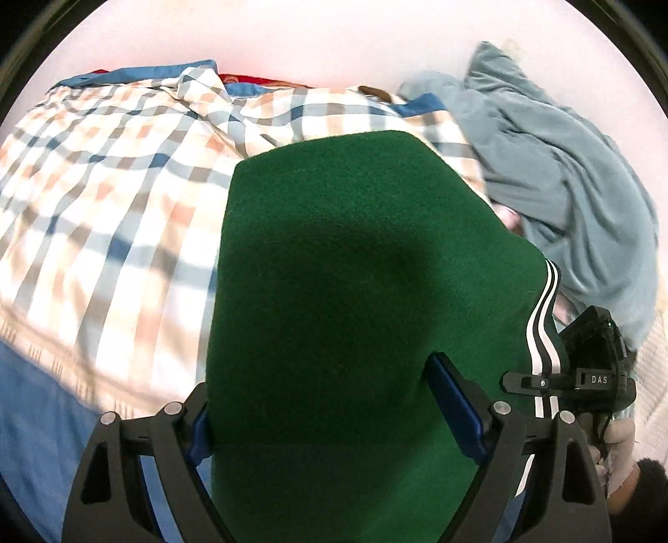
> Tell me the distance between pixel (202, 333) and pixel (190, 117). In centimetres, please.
33.9 cm or so.
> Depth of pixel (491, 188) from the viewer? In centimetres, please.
42.4 cm, roughly.
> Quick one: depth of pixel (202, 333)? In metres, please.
I'd say 0.230 m.
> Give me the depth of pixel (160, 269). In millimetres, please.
I'd estimate 236 mm.
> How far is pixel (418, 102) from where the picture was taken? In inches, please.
I'd estimate 16.0 in.
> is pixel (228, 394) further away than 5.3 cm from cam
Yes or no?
yes
